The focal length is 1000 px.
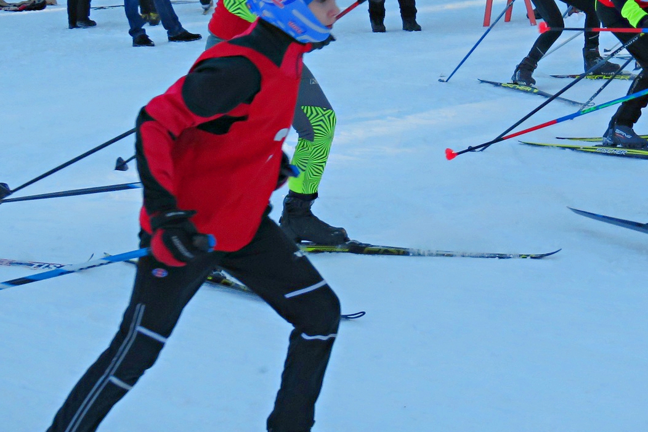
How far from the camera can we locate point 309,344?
8.60ft

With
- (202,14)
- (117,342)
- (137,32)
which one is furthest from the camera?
(202,14)

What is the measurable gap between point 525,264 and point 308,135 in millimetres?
1101

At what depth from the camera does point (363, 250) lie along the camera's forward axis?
14.4ft

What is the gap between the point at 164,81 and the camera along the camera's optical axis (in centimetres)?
851

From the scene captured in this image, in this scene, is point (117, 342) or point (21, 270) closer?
point (117, 342)

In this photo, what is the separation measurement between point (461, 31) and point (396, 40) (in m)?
0.76

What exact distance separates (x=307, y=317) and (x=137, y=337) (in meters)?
0.43

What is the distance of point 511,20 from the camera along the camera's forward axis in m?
10.7

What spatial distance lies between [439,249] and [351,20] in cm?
783

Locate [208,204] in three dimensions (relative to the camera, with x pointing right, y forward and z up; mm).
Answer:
(-274, 2419, 28)

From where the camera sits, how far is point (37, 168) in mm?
6143

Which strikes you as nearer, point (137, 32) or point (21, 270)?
point (21, 270)

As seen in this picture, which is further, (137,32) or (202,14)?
(202,14)

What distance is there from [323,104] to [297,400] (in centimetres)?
200

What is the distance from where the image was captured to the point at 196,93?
7.45 ft

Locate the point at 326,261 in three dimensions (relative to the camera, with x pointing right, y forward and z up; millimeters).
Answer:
(12, 4333, -195)

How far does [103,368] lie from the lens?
2.44 metres

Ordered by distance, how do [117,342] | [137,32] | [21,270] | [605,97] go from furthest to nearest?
[137,32] > [605,97] > [21,270] > [117,342]

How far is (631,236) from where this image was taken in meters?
4.38

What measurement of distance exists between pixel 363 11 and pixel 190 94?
33.2 feet

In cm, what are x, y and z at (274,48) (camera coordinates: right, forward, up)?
(-12, 242, 41)

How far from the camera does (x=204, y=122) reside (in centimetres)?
235
